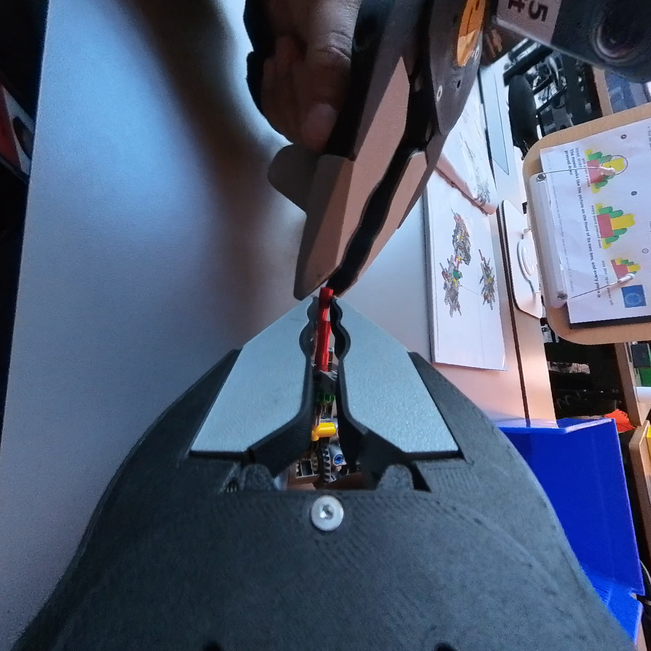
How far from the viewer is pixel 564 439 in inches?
16.39

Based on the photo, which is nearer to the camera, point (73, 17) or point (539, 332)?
point (73, 17)

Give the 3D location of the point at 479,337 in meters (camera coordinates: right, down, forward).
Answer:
(0.211, 0.017, 0.374)

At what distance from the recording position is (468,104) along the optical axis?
0.473 metres

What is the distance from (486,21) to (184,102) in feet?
0.552

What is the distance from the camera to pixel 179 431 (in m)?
0.068

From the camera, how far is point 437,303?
1.037 ft

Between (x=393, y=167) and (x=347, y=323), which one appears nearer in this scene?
(x=347, y=323)

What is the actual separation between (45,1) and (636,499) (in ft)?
6.678

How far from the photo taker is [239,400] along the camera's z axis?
0.077m

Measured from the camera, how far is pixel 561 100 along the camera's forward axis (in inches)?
75.82

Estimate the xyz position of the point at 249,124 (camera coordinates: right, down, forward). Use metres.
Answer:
(-0.054, -0.143, 0.195)

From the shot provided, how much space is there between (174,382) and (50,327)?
55 mm

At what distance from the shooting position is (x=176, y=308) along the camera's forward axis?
0.149 m

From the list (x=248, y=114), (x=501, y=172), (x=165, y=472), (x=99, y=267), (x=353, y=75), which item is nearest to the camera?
(x=165, y=472)

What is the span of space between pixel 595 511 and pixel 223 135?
2.036 ft

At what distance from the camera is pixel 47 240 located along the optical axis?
4.74 inches
